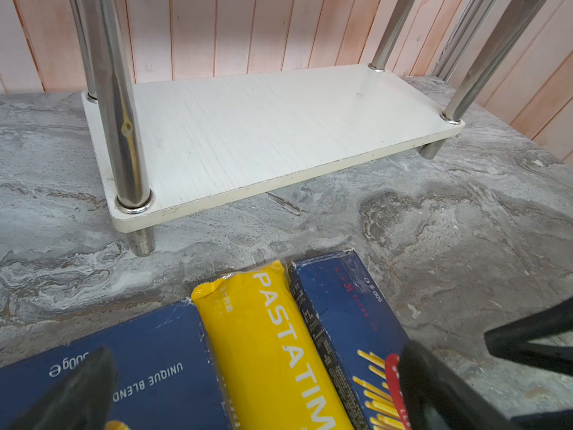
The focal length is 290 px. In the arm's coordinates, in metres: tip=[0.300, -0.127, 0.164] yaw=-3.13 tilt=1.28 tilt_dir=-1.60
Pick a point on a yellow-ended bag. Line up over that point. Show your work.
Yellow-ended bag: at (285, 400)
Going straight down, the gripper lands at: (232, 420)
Error right in the image ~ 0.039 m
Error up in the image ~ 0.020 m
Image right, in the arm's axes = (cos(yaw), sin(yaw)) = (cos(-3.13), sin(-3.13)) = (-1.000, -0.012)
Image up, in the arm's axes = (-sin(yaw), cos(yaw)) = (0.012, -1.000)
Move = error right * image right + error up * image up = 0.039 * (-1.000, -0.012) + 0.020 * (0.012, -1.000) = (-0.039, -0.020) m
Goal = tip + move = (0.300, -0.127) + (-0.039, -0.020) = (0.261, -0.147) m
Length of the move = sqrt((-0.039)**2 + (-0.020)**2) = 0.044 m
Lined up before the move (within 0.02 m)? 0.044 >= 0.02, so no
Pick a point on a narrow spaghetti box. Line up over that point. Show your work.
Narrow spaghetti box: at (358, 333)
Going straight down, the gripper lands at: (232, 420)
Error right in the image ~ 0.098 m
Error up in the image ~ 0.059 m
Image right, in the arm's axes = (cos(yaw), sin(yaw)) = (cos(-3.13), sin(-3.13)) = (-1.000, -0.012)
Image up, in the arm's axes = (-sin(yaw), cos(yaw)) = (0.012, -1.000)
Move = error right * image right + error up * image up = 0.098 * (-1.000, -0.012) + 0.059 * (0.012, -1.000) = (-0.097, -0.060) m
Goal = tip + move = (0.300, -0.127) + (-0.097, -0.060) = (0.203, -0.187) m
Length of the move = sqrt((-0.097)**2 + (-0.060)**2) = 0.114 m
Lined up before the move (within 0.02 m)? 0.114 >= 0.02, so no
